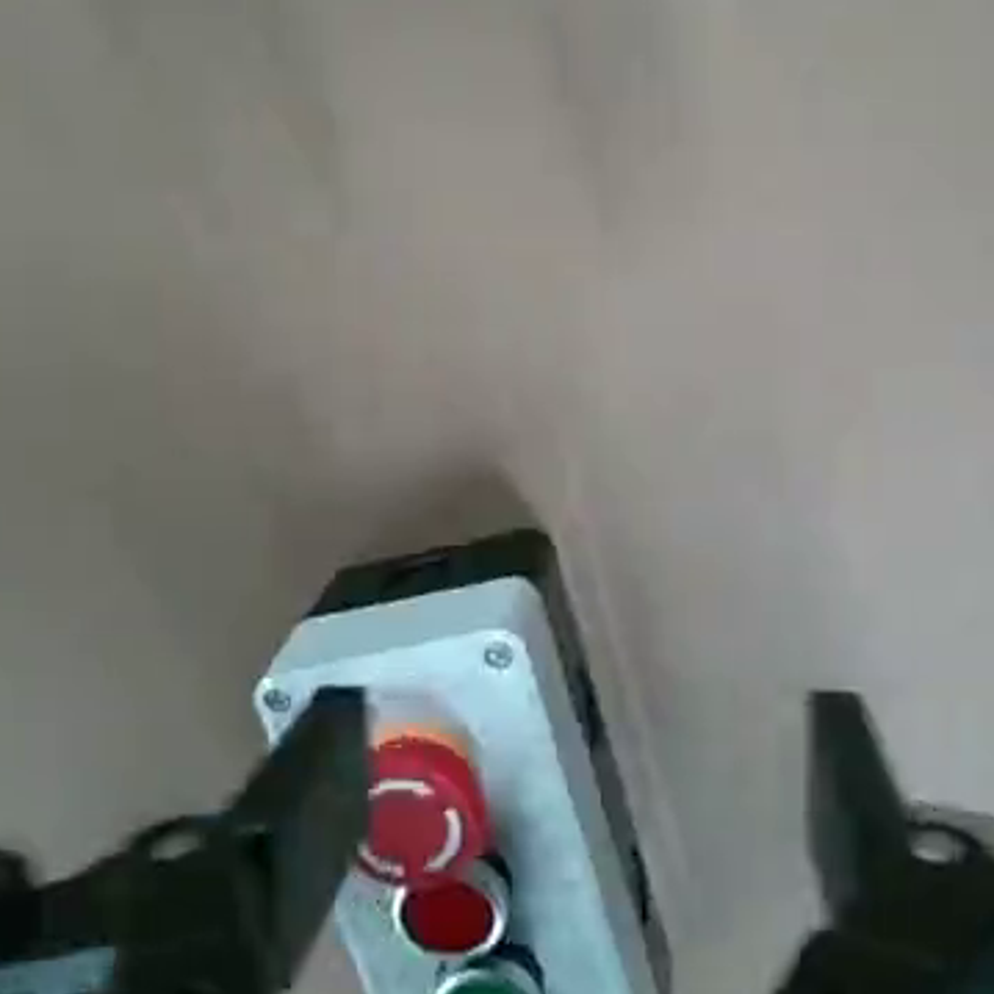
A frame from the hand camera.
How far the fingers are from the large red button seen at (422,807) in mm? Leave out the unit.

118

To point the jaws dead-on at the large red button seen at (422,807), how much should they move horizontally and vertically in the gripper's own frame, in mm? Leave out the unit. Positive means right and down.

[-47, 62]

